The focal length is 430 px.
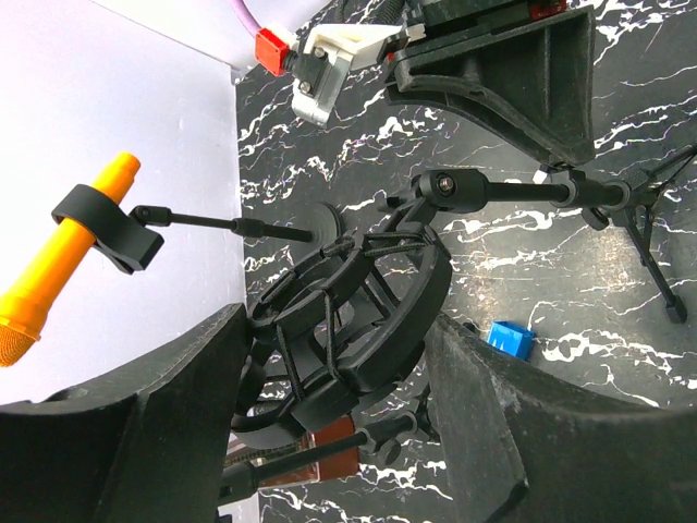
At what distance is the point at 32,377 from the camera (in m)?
0.539

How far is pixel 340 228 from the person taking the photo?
0.617 meters

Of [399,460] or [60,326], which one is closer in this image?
[399,460]

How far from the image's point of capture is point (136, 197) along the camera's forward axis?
0.684 m

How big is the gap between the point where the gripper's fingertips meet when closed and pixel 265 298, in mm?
30

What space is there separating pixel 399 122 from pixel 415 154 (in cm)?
5.5

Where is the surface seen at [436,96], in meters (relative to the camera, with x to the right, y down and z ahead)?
(0.059, -0.104, 0.261)

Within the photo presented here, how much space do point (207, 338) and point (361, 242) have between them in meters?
0.063

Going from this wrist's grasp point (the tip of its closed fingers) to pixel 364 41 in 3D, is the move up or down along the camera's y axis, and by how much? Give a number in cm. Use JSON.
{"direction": "up", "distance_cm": 13.7}

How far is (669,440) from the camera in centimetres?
4.4

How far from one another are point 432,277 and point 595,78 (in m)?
0.393

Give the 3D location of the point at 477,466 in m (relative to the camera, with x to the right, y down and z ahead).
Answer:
(0.030, 0.044, 0.092)

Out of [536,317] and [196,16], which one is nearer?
[536,317]

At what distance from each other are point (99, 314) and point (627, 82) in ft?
2.272

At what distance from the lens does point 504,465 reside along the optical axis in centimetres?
7.8

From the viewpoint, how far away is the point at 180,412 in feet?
0.280

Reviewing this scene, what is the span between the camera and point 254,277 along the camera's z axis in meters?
0.764

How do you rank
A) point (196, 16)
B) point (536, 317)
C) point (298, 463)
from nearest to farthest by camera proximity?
point (298, 463)
point (536, 317)
point (196, 16)

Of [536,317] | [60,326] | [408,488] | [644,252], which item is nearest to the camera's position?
[644,252]

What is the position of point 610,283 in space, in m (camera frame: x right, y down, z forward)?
(0.246, 0.017, 0.385)

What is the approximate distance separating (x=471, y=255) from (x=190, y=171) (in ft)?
1.722

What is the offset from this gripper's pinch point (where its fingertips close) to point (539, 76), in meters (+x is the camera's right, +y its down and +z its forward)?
(0.109, -0.119, 0.078)

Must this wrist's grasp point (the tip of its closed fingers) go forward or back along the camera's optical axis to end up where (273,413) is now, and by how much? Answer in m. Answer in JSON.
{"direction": "back", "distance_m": 0.021}

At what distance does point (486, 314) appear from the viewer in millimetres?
464

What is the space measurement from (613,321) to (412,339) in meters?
0.342

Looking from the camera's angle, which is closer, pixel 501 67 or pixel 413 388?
pixel 501 67

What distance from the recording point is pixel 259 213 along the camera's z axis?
0.767m
